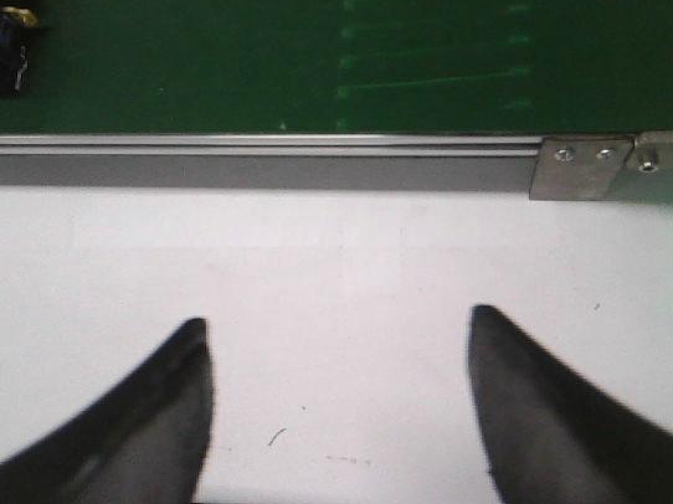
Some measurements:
- Lateral shift needed to align the end effector with the metal bracket at pixel x=579, y=168?
- Right 97 millimeters
- Estimate how much forward motion is left before the fingertips come level with the metal bracket at pixel x=579, y=168.
- ~135 millimeters
